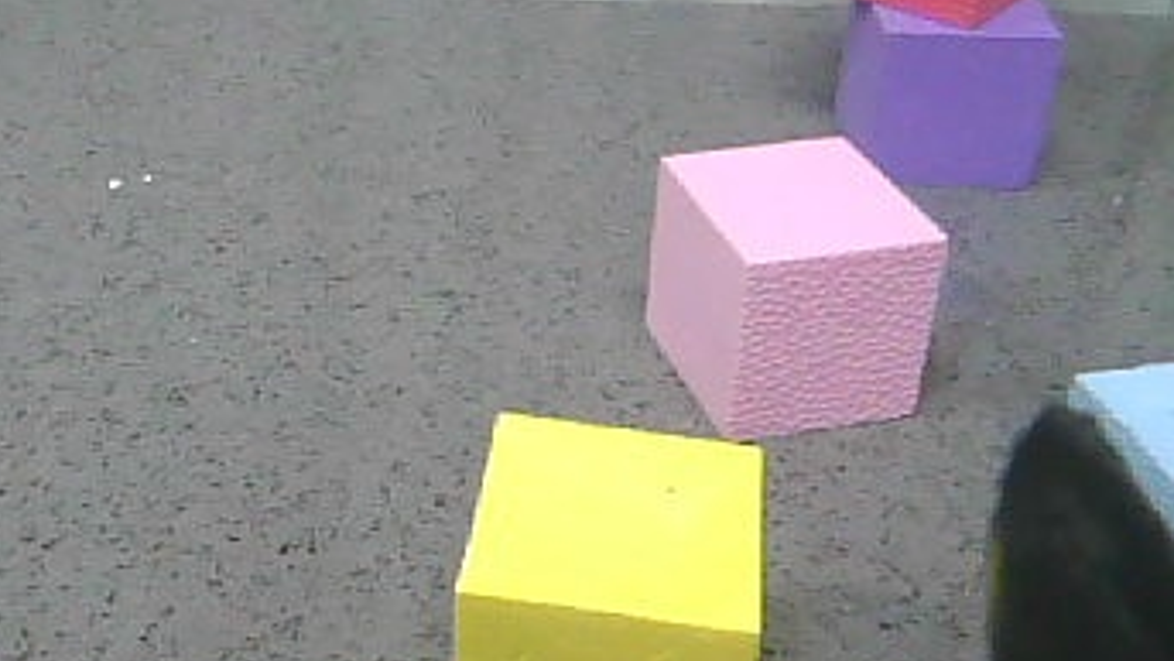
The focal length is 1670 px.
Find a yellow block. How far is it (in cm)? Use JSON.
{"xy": [607, 655], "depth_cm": 33.0}
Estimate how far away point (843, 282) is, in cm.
45.2
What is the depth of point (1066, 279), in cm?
55.3
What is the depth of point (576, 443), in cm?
37.0
